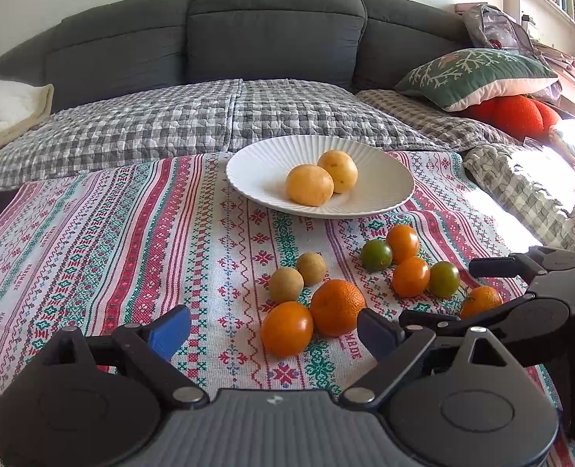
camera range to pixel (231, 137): 0.433 m
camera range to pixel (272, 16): 0.735 m
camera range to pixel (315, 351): 0.180 m
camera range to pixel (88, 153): 0.393 m
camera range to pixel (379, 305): 0.211 m
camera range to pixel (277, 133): 0.440 m
